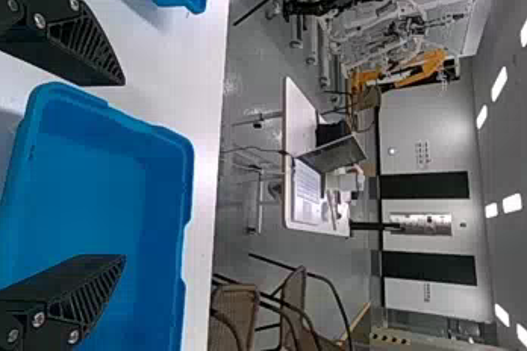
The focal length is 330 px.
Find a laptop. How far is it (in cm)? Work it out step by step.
Location: (336, 155)
Opposite edges: (292, 213), (346, 136)
Span in the image = √((346 - 292)² + (213 - 136)²) = 94 px
Physical span ≈ 34.5 cm
Distance from the camera = focal length × physical span / span in the image = 330 × 34.5 / 94 = 121.1 cm
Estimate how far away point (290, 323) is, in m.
1.50
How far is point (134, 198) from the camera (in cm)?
47.9
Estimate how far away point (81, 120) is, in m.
0.36
